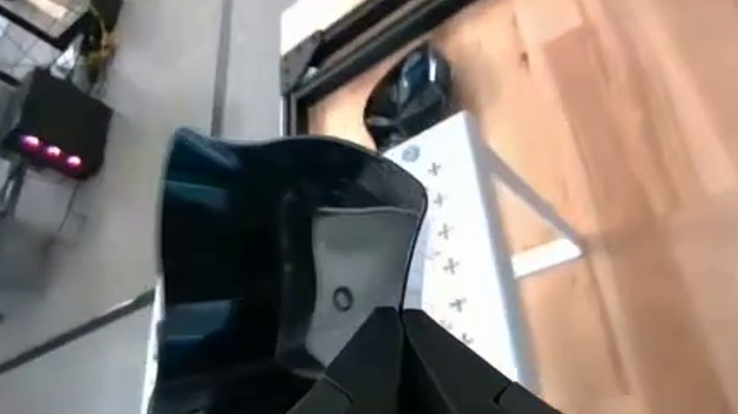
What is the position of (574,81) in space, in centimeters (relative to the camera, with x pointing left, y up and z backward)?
(-14.8, 9.0, -40.8)

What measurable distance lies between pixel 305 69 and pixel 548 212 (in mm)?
370

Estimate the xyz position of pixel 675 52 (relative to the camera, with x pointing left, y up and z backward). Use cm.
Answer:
(-19.8, 10.0, -36.8)

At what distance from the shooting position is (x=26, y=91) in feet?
10.865

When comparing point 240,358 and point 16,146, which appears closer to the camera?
point 240,358

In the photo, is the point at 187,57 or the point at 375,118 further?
the point at 187,57

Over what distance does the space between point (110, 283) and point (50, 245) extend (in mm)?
1023

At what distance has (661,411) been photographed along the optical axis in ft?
0.940

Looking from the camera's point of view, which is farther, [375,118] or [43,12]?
[43,12]

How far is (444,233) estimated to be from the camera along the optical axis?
0.746 feet

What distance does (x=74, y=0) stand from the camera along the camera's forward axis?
4.713 metres

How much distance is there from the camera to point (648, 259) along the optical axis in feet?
1.062

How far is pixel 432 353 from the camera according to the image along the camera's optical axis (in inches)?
3.25

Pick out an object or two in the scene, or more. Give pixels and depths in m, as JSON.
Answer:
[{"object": "dish", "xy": [276, 279], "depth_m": 0.152}]

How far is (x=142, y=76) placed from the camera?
11.581 feet

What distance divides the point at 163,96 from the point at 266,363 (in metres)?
3.324

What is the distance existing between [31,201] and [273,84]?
2.132m

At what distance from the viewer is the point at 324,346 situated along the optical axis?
5.62 inches
